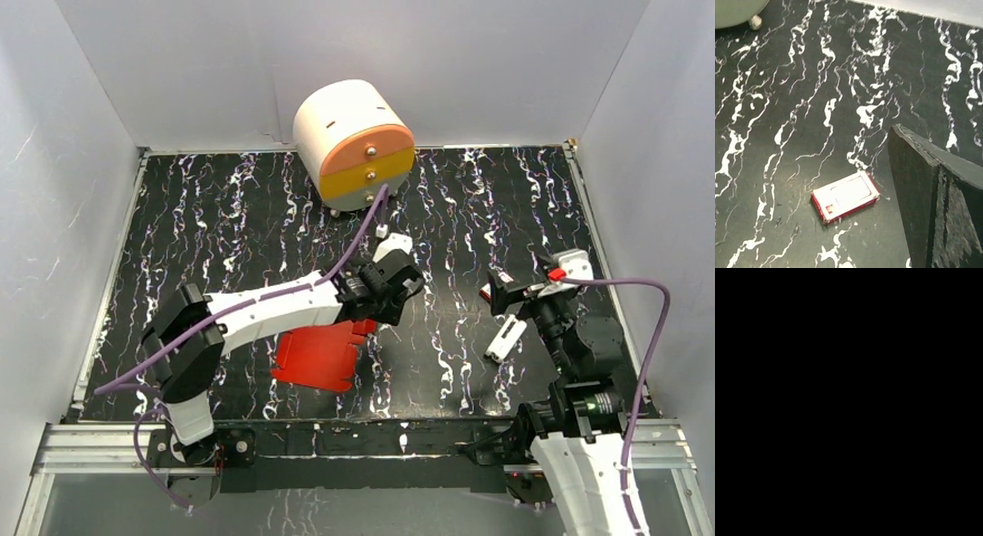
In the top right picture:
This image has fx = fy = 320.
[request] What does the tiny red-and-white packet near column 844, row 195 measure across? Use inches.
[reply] Something like 1.5in.
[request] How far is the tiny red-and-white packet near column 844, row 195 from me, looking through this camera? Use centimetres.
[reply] It's 36.7cm away.
